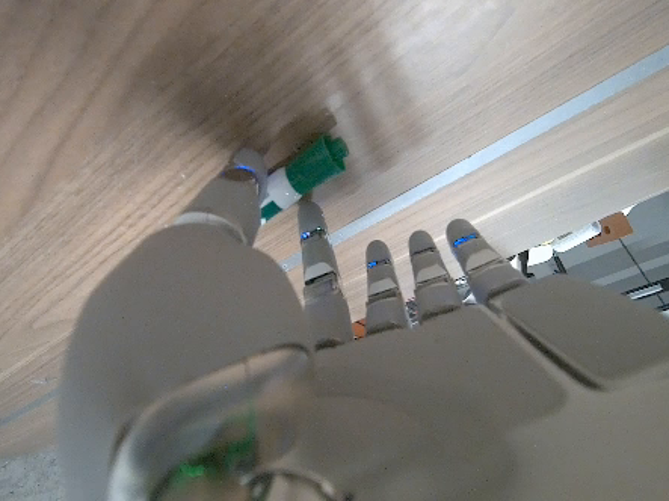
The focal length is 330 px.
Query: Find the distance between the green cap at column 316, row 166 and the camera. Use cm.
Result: The depth is 14.7 cm.
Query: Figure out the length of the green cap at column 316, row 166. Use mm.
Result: I'd put the green cap at column 316, row 166 at 28 mm.
